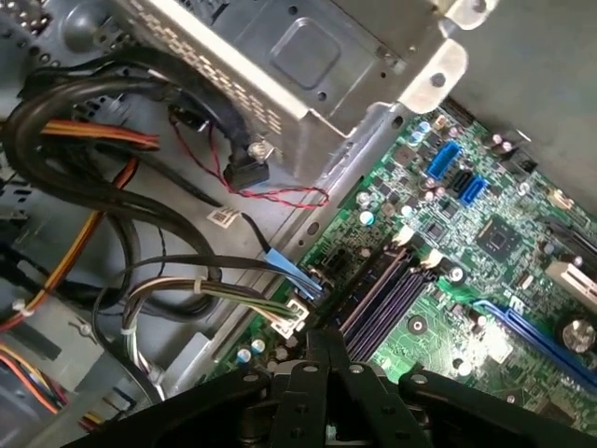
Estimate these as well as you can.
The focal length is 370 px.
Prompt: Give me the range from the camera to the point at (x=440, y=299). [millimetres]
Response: 223 mm.

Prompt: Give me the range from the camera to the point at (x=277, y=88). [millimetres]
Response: 86 mm.

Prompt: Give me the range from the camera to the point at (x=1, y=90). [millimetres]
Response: 152 mm.

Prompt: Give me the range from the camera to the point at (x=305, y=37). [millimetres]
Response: 231 mm.

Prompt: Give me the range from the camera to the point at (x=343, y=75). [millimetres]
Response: 233 mm.

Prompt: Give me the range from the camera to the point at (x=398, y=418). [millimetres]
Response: 84 mm.

